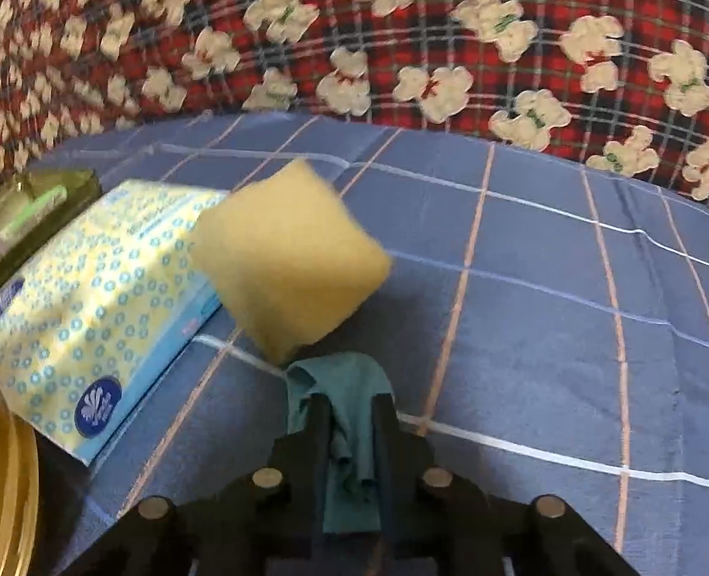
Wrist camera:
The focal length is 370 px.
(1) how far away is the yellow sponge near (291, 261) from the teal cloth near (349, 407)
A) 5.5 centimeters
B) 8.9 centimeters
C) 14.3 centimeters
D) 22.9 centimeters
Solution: A
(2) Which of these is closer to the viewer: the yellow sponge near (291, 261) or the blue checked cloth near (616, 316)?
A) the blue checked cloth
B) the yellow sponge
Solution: B
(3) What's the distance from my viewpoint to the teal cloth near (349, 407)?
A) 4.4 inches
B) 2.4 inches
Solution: A
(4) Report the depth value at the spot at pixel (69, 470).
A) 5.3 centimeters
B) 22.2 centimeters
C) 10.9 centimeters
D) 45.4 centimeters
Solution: C
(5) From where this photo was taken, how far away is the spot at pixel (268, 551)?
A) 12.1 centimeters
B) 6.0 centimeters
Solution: B
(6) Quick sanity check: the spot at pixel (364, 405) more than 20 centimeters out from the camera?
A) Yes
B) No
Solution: B
